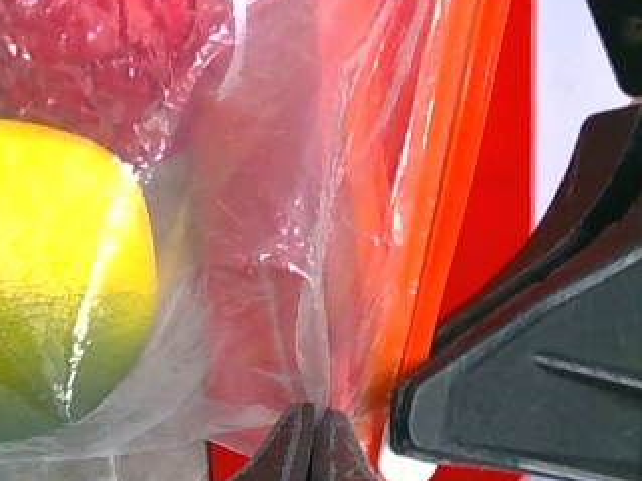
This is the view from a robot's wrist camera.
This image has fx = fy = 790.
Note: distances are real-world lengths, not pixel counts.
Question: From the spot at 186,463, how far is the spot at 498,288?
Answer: 209 mm

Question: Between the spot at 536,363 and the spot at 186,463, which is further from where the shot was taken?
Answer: The spot at 186,463

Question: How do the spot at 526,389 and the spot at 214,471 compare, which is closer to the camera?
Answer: The spot at 526,389

